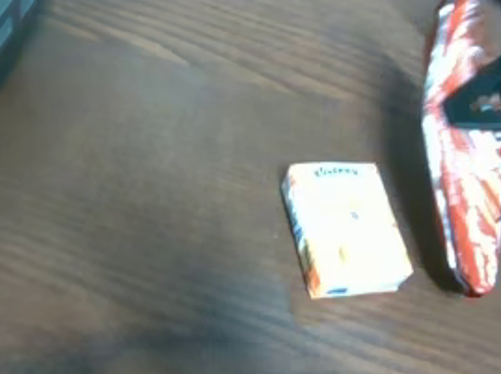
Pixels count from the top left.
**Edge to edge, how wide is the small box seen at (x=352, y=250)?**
~5.5 centimeters

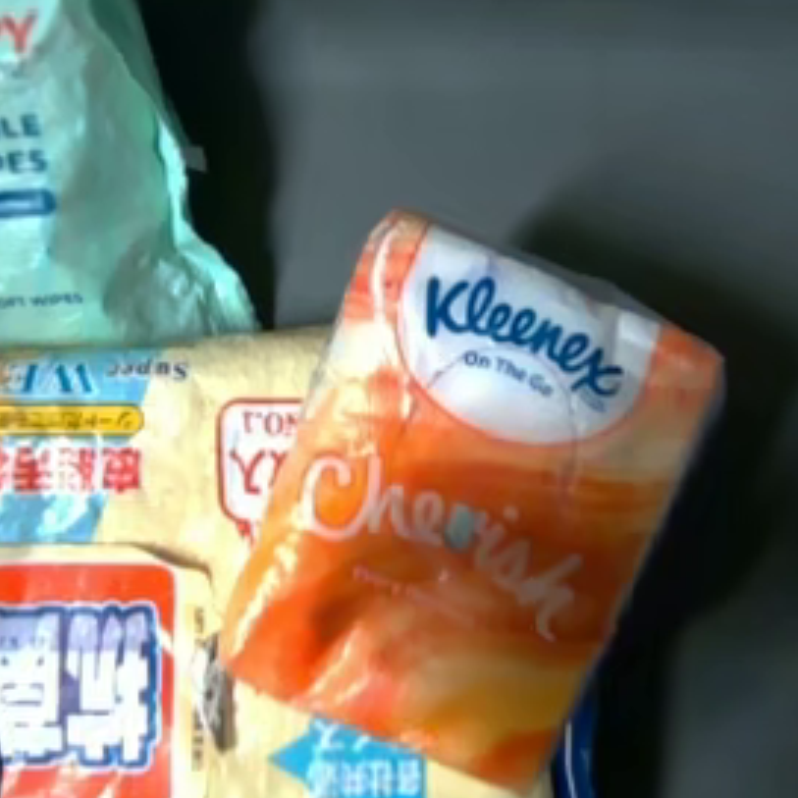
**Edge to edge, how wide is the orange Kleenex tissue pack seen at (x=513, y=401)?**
~5.2 centimeters

